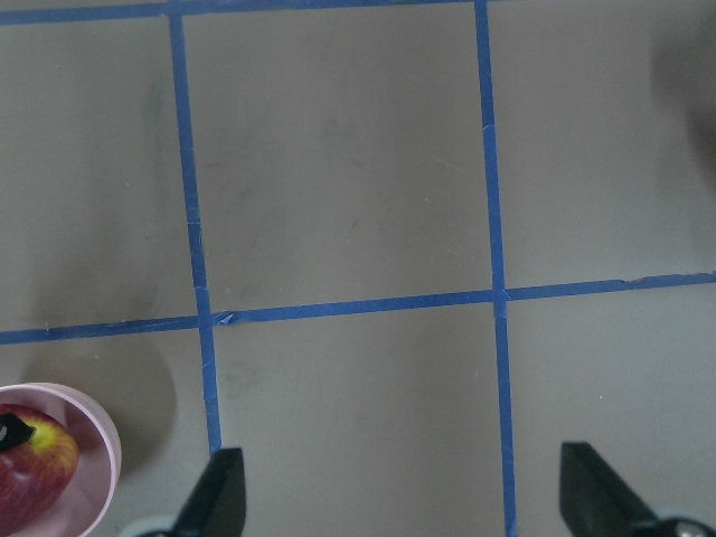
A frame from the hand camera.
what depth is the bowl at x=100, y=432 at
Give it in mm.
approximately 354mm
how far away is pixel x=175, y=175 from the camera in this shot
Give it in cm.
approximately 39.5cm
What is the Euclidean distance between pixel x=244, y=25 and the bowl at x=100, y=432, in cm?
approximately 31.1cm
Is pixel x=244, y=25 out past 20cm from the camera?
yes
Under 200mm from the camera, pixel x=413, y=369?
no
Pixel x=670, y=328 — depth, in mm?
approximately 436mm
